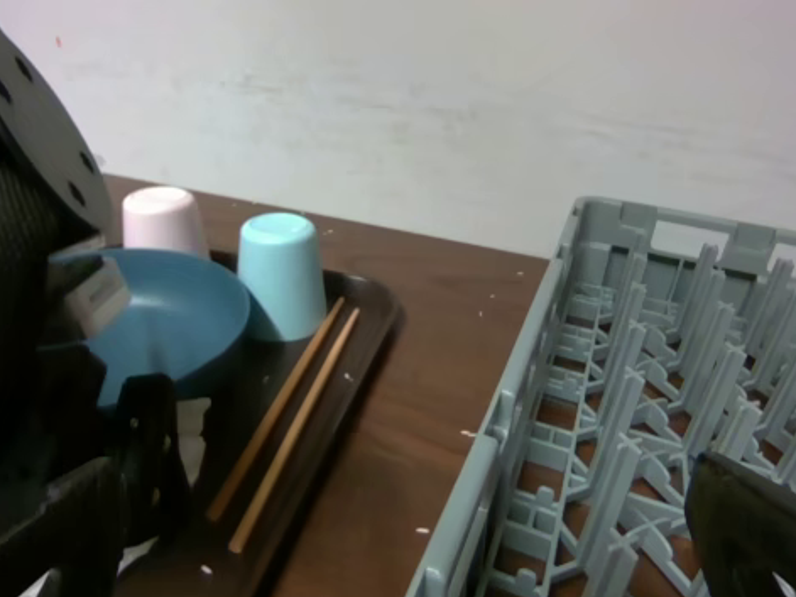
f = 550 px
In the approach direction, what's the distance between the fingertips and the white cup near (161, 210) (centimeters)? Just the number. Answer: 35.7
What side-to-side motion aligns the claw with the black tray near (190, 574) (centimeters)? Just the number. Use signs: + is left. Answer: +10.4
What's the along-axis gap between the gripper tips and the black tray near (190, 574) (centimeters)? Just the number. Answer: 10.8
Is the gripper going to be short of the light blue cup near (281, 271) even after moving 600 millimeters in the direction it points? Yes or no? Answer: No.
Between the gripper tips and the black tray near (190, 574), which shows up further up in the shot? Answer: The gripper tips.
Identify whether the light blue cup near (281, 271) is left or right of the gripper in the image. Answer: left
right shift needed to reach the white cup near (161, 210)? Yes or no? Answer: No.
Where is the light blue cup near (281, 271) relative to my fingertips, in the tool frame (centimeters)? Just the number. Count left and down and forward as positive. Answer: +9.7, +7.7, +30.7
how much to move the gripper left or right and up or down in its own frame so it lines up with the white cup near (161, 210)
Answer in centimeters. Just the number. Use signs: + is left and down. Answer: +20.2, +4.4
